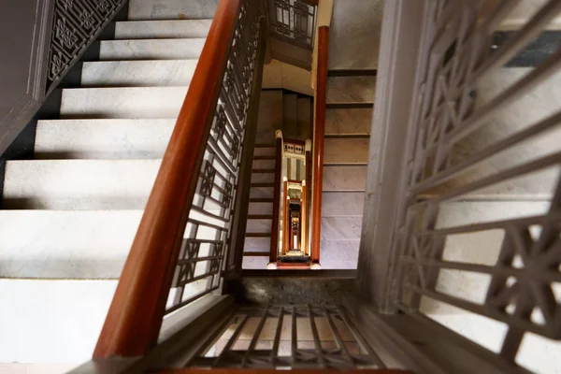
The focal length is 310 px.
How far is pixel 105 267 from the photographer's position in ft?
4.37

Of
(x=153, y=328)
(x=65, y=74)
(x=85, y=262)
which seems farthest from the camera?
(x=65, y=74)

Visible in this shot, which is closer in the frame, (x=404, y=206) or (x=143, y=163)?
(x=404, y=206)

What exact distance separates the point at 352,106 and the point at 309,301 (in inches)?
111

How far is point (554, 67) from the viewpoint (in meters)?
0.45

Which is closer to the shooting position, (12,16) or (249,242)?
(12,16)

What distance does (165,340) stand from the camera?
0.78m

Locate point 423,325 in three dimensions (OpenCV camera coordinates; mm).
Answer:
(444, 433, 968)

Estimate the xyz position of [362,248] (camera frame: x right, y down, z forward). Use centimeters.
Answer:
(37, 28, 141)

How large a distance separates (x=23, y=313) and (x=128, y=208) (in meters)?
0.61

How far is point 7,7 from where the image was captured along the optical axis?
1.69 meters

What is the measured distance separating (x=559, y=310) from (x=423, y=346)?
409 mm

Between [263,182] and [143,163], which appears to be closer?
[143,163]

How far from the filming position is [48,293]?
1.17m

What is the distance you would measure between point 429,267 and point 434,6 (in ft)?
2.55

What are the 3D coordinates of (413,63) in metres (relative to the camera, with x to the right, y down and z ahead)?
(0.45, -0.42, 1.05)

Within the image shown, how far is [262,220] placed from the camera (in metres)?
4.88

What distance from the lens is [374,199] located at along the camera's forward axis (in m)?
1.25

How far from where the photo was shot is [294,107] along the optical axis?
22.3 feet

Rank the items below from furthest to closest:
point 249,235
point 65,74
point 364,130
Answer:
point 249,235 → point 364,130 → point 65,74

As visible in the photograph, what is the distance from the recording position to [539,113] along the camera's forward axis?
941 mm

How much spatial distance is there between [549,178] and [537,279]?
76 centimetres

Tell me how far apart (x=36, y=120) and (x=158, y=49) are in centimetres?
105
